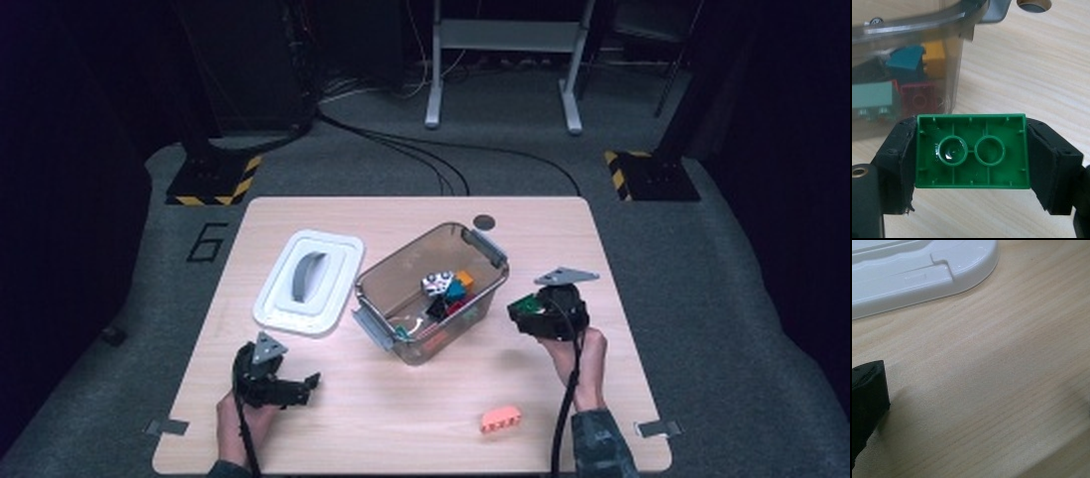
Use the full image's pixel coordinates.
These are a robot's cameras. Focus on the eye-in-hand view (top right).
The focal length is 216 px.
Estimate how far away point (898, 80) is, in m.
0.141
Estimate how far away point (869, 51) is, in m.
0.099
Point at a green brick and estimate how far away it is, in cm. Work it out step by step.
Pixel: (972, 151)
Edge pixels: (971, 114), (971, 187)
Apparent size = 187 - 114 = 73 px
Physical size ≈ 2.9 cm
Distance = focal length · physical size / apparent size = 216 · 2.9 / 73 = 8.6 cm
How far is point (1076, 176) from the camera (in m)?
0.070
